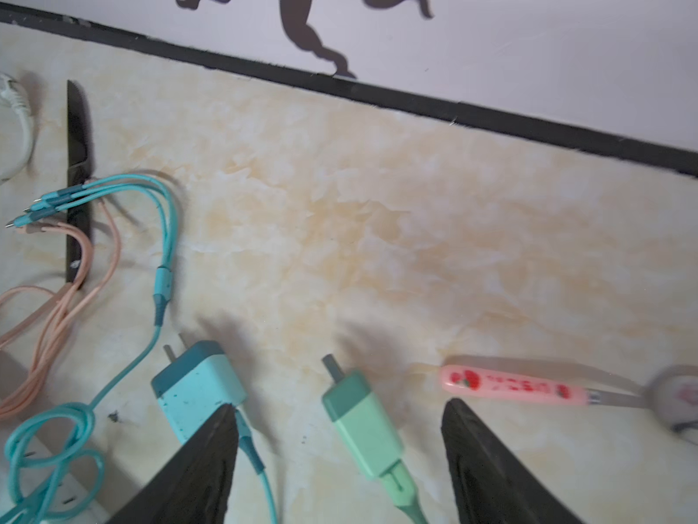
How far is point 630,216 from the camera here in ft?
0.728

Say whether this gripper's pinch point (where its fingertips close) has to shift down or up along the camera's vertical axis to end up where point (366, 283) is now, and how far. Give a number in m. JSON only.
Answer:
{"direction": "up", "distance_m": 0.033}

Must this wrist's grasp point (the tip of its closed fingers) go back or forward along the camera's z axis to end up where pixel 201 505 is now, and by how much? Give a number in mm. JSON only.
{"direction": "back", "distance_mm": 19}

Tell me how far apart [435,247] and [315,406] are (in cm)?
13.5

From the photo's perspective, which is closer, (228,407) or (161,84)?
(228,407)

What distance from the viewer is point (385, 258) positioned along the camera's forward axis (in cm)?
22.4

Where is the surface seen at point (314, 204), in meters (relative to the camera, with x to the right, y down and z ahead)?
(-0.029, -0.045, 0.240)

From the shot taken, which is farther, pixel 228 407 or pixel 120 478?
pixel 120 478

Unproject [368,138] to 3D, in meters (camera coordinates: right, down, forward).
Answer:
(0.017, -0.101, 0.254)

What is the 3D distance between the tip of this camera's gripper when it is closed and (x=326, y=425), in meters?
0.111

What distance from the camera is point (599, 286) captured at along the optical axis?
0.210m

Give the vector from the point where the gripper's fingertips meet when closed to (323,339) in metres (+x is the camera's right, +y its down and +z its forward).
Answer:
(-0.017, 0.003, 0.113)

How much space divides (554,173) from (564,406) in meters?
0.159

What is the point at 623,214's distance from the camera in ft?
0.730

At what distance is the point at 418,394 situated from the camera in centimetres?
19.6

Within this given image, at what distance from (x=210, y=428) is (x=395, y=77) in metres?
0.302

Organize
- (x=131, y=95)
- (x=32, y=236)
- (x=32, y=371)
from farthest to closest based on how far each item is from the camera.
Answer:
(x=131, y=95), (x=32, y=236), (x=32, y=371)

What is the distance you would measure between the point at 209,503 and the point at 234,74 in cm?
32.1

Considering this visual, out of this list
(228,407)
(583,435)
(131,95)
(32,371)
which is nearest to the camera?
(228,407)

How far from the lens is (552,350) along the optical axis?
0.200 metres

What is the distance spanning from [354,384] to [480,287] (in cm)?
11.4

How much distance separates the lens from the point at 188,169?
0.841ft

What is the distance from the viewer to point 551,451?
0.607 feet

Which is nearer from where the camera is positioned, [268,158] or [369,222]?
[369,222]

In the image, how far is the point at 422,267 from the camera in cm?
22.0

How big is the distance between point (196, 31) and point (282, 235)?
0.249 m

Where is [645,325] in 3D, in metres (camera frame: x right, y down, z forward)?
(0.196, 0.039, 0.201)
